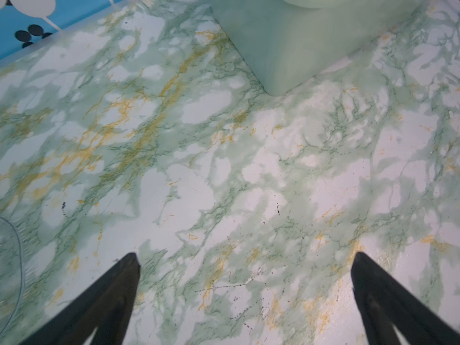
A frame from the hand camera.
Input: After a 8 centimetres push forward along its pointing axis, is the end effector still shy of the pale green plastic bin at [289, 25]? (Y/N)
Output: Y
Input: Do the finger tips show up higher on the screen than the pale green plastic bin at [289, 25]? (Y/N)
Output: N.
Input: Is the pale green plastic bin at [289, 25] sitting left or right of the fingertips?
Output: Confirmed: right.
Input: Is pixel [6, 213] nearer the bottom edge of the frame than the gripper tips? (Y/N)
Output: N.
